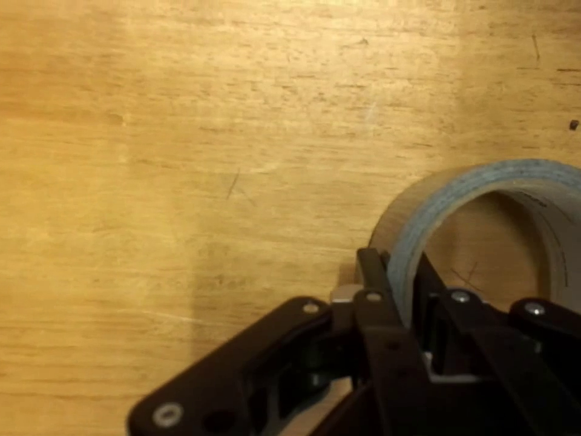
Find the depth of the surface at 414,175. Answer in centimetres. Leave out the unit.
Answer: 19.3
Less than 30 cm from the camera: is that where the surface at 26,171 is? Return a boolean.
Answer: true
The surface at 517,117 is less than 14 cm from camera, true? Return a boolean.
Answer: false
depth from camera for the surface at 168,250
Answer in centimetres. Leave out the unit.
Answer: 19.4
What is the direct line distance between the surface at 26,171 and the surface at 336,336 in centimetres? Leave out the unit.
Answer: 15.2
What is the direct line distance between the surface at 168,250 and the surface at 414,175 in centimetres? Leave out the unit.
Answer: 11.2
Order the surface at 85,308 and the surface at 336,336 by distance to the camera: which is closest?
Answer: surface at 336,336
